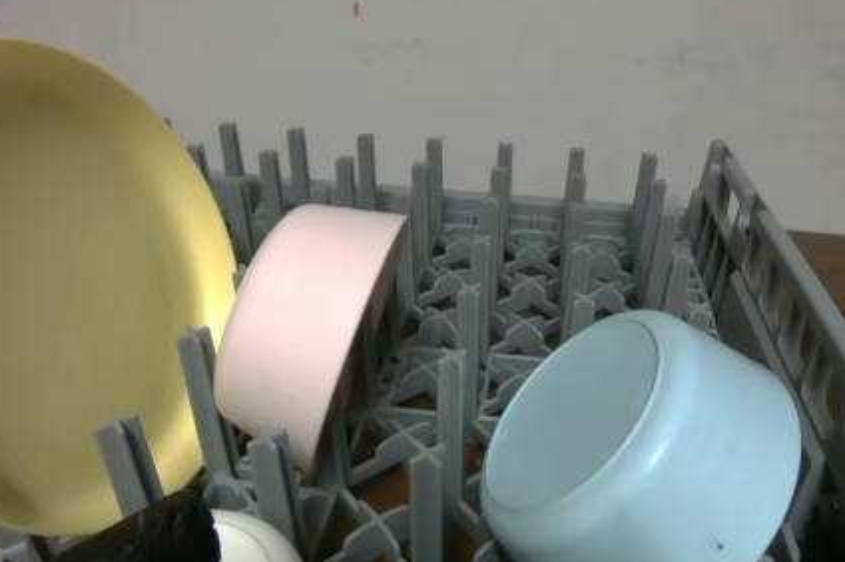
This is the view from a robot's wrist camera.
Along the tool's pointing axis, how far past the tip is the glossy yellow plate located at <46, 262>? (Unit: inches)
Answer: Estimated 6.5in.
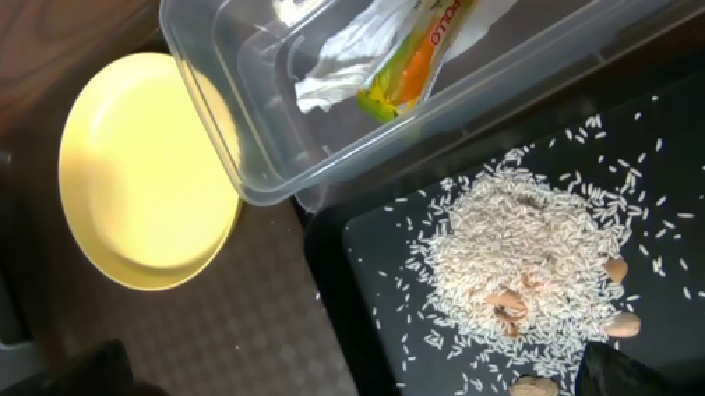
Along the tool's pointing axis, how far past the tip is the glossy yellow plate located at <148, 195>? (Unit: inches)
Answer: Estimated 10.7in.
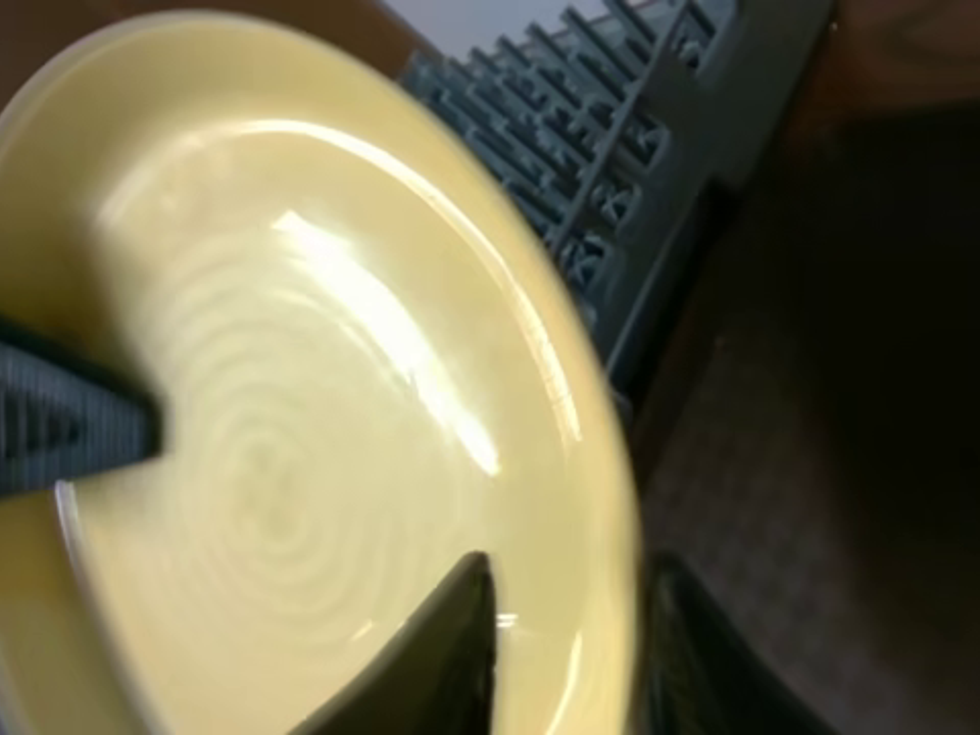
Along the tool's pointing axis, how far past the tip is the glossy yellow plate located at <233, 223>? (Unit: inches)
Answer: Estimated 2.4in.
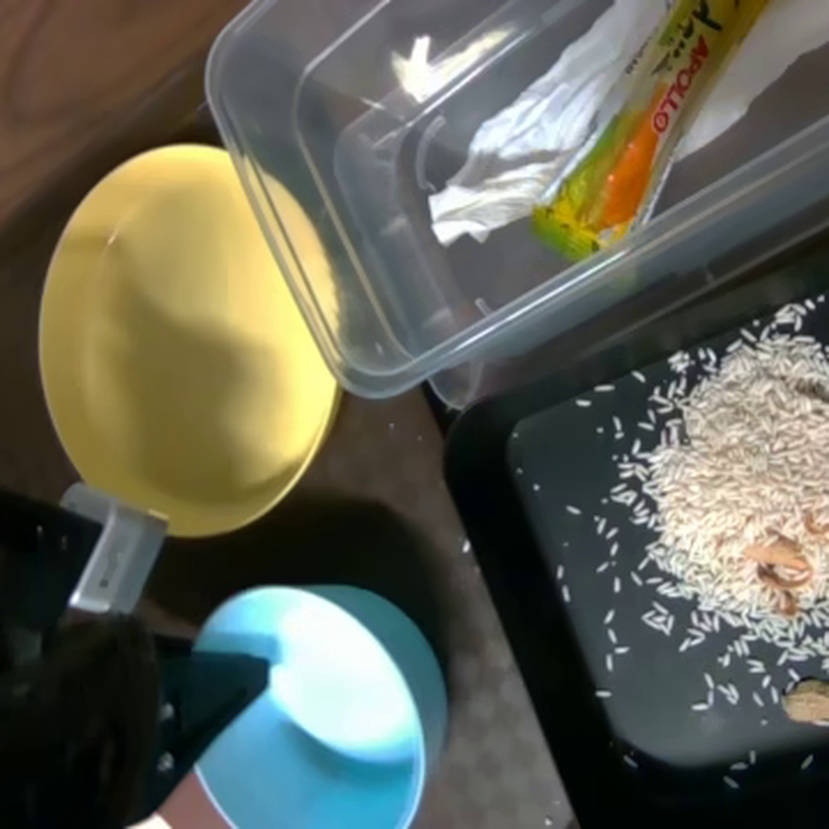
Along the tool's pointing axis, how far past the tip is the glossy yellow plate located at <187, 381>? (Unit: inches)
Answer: Estimated 10.7in.
